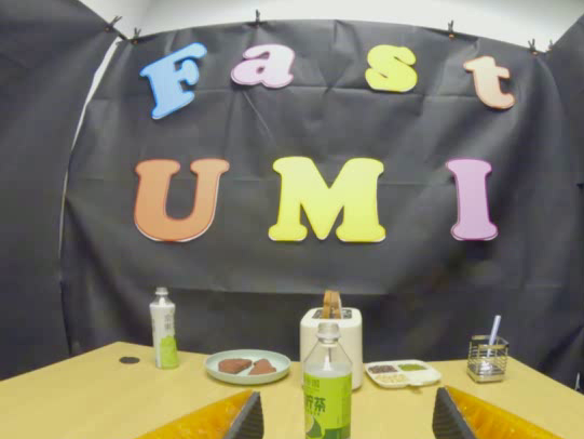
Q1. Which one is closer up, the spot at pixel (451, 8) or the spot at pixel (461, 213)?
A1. spot at pixel (461, 213)

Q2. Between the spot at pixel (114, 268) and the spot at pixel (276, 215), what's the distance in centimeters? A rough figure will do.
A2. 57

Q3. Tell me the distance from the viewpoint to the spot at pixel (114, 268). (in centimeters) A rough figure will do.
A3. 101

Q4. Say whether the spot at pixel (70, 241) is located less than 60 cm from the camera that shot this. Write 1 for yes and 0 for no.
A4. 0

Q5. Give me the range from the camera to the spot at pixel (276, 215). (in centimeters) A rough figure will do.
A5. 106

